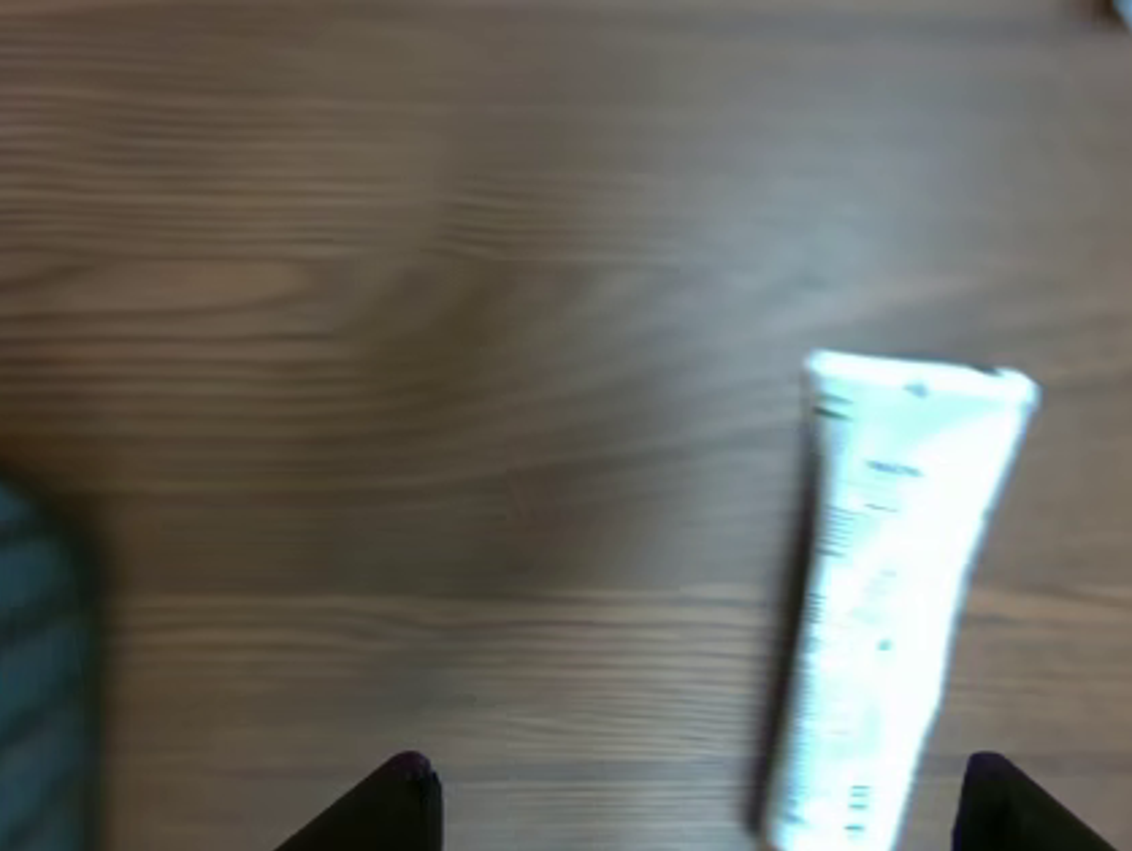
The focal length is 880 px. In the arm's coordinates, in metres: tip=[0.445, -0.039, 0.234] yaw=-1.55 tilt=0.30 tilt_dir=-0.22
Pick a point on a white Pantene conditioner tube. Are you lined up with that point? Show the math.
White Pantene conditioner tube: pixel (916, 421)
Where the gripper would land: (633, 470)
Gap right in the picture ~ 0.098 m
Gap up in the picture ~ 0.022 m
Picture right, in the arm's axes = (cos(yaw), sin(yaw)) = (cos(-1.55), sin(-1.55)) = (0.021, -1.000)
Picture up, in the arm's axes = (-sin(yaw), cos(yaw)) = (1.000, 0.021)
Move = gap right * picture right + gap up * picture up = 0.098 * (0.021, -1.000) + 0.022 * (1.000, 0.021) = (0.024, -0.098) m
New position = tip + move = (0.445, -0.039) + (0.024, -0.098) = (0.469, -0.137) m
Length of the move = sqrt(0.024**2 + (-0.098)**2) = 0.101 m
Lined up (within 0.02 m)? 0.101 >= 0.02, so no
